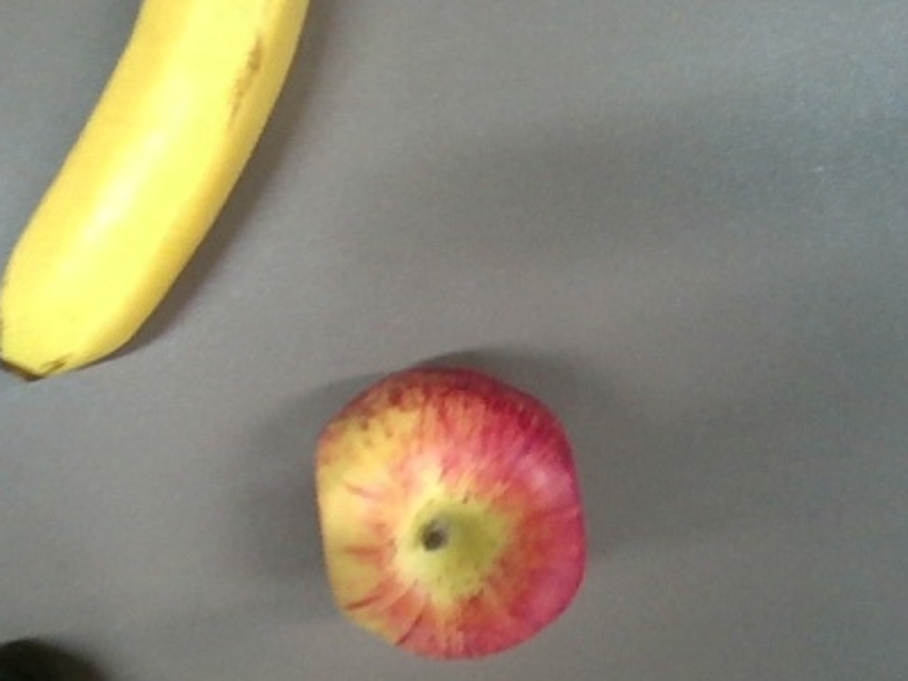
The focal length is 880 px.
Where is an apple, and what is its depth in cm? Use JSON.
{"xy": [452, 525], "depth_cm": 20.7}
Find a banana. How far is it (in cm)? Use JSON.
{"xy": [148, 173], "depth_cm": 20.7}
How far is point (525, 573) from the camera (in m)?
0.203
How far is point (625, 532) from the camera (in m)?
0.269
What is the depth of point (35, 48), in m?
0.235
